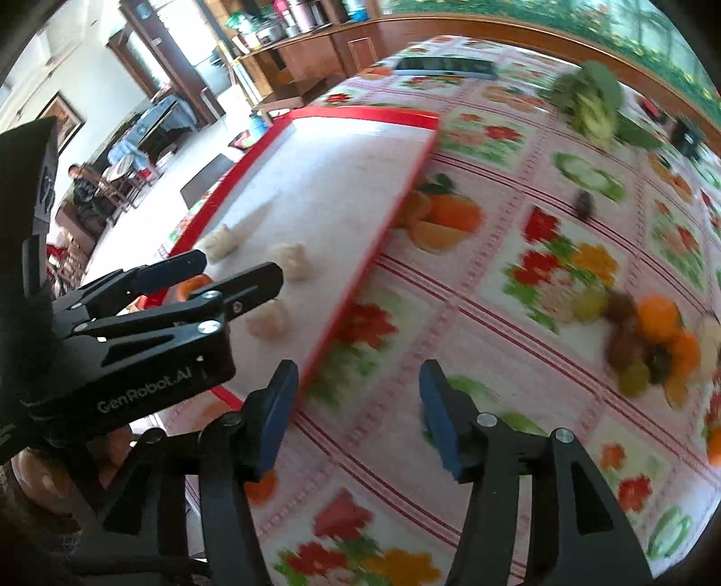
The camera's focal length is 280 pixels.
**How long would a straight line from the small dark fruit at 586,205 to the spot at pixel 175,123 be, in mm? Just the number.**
4255

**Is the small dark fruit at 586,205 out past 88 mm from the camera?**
Yes

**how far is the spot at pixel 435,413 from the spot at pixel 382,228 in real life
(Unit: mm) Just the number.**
121

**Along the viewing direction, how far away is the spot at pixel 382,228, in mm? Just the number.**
176

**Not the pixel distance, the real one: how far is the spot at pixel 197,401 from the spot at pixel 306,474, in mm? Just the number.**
110

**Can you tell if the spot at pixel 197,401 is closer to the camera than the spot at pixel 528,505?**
No

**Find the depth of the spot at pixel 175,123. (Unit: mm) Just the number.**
2592

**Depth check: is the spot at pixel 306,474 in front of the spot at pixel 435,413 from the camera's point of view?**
No

